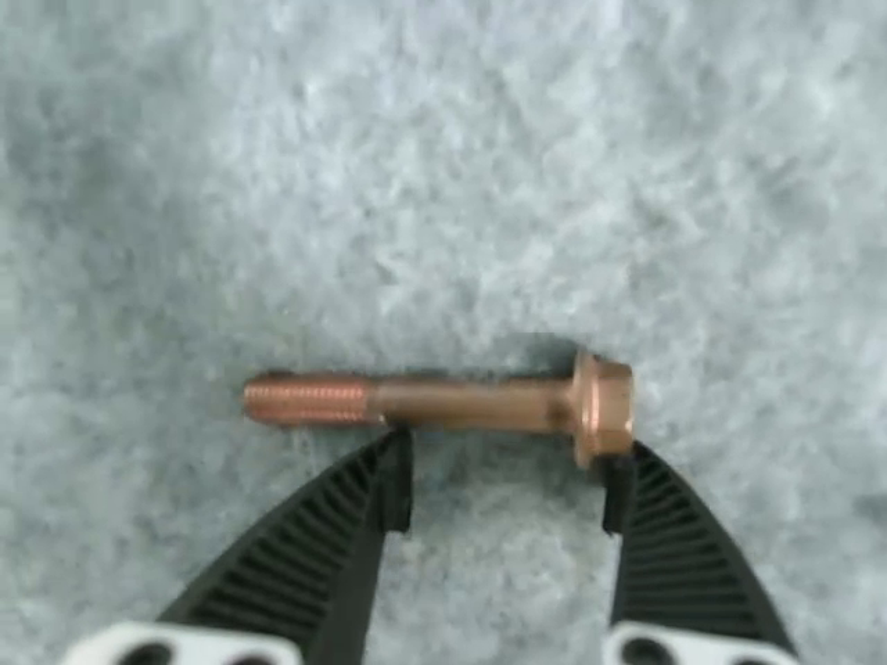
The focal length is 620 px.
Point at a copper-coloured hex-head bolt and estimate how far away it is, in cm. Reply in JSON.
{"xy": [586, 405], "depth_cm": 10.3}
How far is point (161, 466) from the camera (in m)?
0.137
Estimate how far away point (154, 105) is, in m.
0.111
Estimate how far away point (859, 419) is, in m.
0.107
